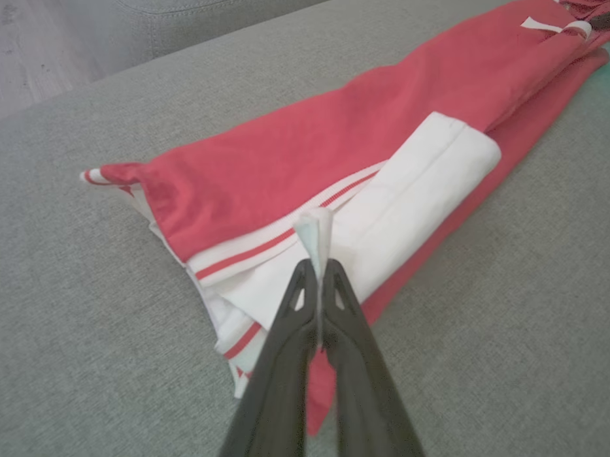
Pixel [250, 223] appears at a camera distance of 16 centimeters.
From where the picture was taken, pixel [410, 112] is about 20 centimeters away.
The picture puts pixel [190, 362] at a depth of 15 centimeters.
